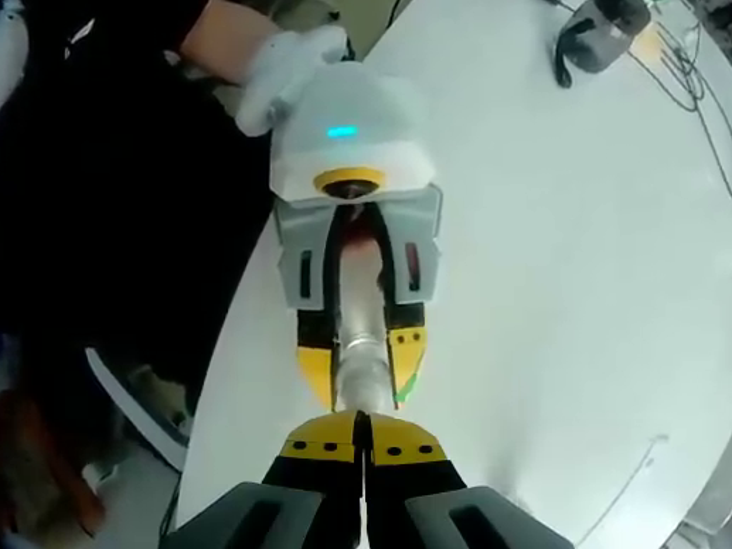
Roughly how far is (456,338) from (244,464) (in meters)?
0.234

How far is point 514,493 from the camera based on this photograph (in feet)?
0.755

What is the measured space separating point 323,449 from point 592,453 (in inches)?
13.96

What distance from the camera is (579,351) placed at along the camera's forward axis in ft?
0.765

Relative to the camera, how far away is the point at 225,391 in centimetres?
23.4

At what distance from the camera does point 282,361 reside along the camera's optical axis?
0.233m

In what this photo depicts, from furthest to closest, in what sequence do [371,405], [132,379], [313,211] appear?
[132,379], [313,211], [371,405]

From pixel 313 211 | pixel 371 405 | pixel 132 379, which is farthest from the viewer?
pixel 132 379

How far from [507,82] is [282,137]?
0.868ft

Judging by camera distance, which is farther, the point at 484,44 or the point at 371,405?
the point at 484,44

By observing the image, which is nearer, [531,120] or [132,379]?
[531,120]

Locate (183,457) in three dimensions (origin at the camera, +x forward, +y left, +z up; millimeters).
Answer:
(290, 244, -245)

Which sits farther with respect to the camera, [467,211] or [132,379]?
[132,379]

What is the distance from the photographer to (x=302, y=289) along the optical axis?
0.169 m

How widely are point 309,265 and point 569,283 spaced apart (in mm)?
231

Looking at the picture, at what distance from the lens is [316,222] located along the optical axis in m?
0.165

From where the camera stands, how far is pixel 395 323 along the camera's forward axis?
166 mm

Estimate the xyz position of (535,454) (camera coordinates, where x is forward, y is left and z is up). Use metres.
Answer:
(0.233, -0.174, -0.188)

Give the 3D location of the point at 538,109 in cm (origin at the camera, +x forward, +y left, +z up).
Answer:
(23.4, -17.4, 16.7)

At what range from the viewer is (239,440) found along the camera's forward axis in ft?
0.765

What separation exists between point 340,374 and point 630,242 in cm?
32.4

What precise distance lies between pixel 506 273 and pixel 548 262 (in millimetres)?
46

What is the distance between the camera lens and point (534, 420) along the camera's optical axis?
0.233m
